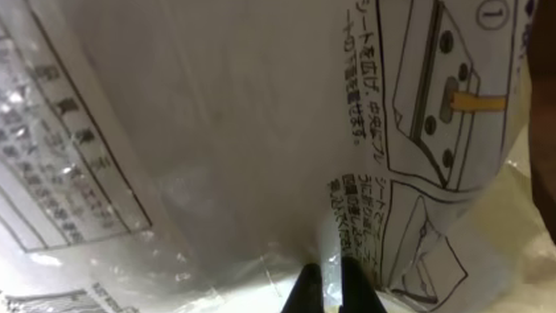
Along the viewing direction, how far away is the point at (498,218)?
Roughly 101 mm
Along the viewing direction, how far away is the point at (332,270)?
Roughly 102 mm
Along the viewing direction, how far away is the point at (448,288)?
Roughly 109 mm
